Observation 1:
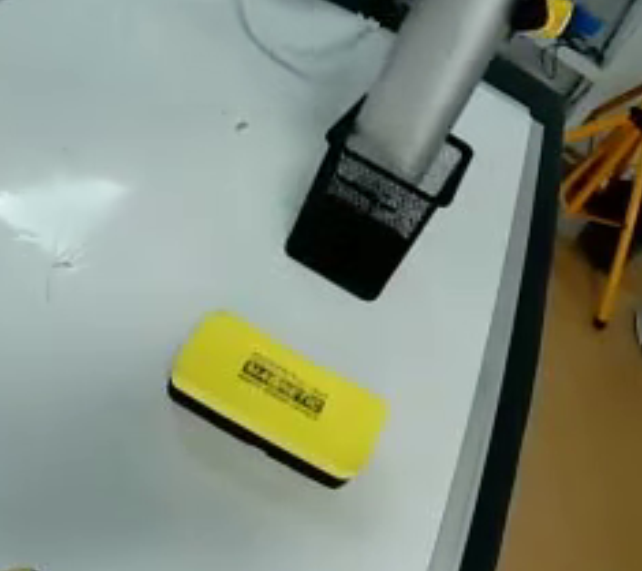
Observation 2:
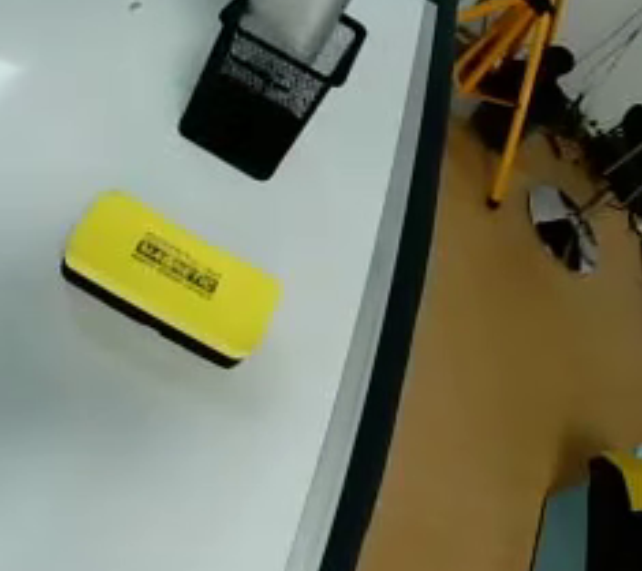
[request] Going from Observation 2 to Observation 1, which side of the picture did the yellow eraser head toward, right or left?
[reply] Right.
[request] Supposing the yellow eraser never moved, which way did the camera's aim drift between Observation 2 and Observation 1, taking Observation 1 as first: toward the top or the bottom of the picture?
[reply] The bottom.
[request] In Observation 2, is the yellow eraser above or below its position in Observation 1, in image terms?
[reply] Above.
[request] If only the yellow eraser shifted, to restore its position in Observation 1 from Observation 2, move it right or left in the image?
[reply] Right.
